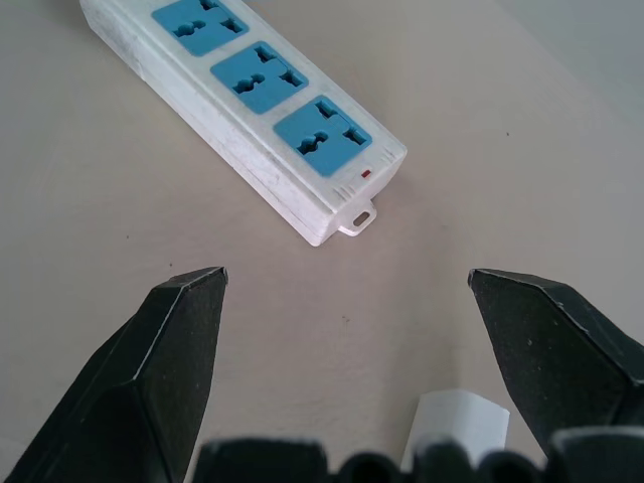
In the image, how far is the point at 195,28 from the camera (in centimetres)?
18.4

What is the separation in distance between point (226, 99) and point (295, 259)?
78 millimetres

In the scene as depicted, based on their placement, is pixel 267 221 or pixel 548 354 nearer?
pixel 548 354

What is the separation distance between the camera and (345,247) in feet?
0.652

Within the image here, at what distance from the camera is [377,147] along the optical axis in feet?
0.595

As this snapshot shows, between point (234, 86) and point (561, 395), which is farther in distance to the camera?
point (234, 86)

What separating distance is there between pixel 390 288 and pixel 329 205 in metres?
0.058

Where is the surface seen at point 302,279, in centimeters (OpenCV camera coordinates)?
(-0.7, 1.8, 18.7)

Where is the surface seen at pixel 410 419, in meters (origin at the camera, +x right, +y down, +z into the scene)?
(0.040, 0.078, 0.172)

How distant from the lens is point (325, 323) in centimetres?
18.1

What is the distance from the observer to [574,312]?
6.9 cm

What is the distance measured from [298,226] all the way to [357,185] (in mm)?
36

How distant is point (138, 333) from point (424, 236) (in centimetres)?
17.0

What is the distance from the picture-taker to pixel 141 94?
20.4 centimetres

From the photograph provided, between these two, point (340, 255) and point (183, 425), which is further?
point (340, 255)

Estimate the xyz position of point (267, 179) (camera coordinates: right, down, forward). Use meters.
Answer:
(-0.022, -0.028, 0.179)

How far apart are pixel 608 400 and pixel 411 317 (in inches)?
5.14

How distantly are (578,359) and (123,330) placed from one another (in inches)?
3.00

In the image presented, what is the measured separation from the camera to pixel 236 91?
0.585 feet

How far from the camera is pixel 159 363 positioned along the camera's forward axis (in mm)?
63

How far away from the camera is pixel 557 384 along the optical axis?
0.232 feet
